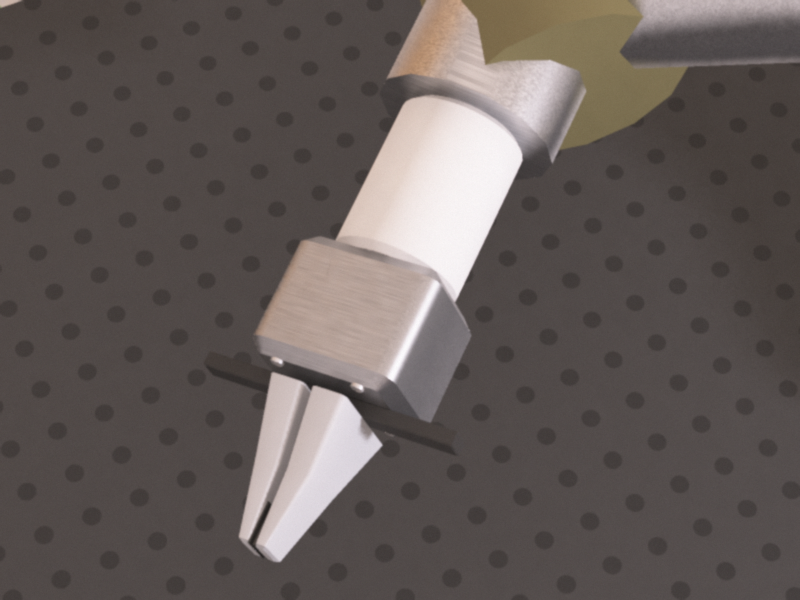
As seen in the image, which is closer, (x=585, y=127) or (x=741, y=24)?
(x=741, y=24)

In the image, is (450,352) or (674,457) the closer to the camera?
(450,352)

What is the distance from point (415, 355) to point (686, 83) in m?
0.30

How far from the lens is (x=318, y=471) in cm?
79.1

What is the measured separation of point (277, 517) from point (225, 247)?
0.759 ft

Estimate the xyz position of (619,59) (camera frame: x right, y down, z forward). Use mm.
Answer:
(83, -91, 842)

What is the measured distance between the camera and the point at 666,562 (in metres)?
0.93

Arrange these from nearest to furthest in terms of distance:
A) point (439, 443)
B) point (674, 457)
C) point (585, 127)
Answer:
point (439, 443) < point (585, 127) < point (674, 457)

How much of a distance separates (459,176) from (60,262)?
243 mm

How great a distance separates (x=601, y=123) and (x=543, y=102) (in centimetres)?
5.9

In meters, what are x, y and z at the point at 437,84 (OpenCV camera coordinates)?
(0.014, -0.080, 0.827)

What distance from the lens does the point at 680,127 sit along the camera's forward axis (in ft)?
3.37

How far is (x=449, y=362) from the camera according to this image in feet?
2.70

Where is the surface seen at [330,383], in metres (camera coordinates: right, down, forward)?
(-0.025, 0.030, 0.803)

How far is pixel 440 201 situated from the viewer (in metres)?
0.81

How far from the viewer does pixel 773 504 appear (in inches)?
37.04

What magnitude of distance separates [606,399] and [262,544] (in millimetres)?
228

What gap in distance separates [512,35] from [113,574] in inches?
11.25

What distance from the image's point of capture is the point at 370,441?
2.673 feet

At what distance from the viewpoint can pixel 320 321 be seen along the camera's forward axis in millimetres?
800

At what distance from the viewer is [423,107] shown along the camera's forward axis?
832 millimetres

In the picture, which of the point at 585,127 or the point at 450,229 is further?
the point at 585,127

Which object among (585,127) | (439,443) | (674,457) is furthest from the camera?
(674,457)
